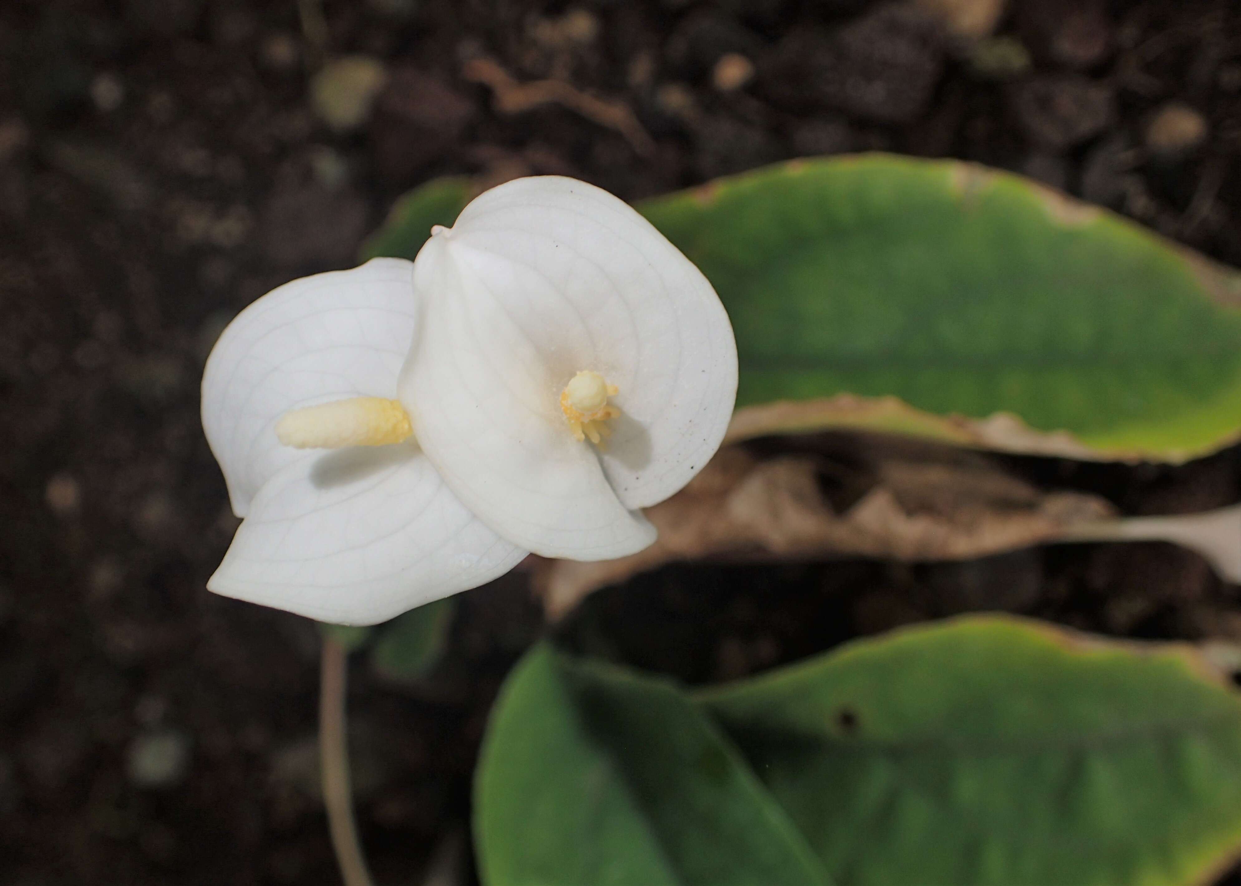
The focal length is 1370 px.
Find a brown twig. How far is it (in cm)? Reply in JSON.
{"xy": [559, 96], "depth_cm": 28.9}
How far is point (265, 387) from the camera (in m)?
0.19
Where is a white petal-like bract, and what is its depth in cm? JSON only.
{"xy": [540, 336], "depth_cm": 18.5}
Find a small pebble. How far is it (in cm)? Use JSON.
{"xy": [348, 91], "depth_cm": 29.6}
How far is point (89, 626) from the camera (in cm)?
30.2
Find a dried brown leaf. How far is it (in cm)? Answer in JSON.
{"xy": [813, 527], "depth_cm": 25.1}
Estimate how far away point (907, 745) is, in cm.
24.0
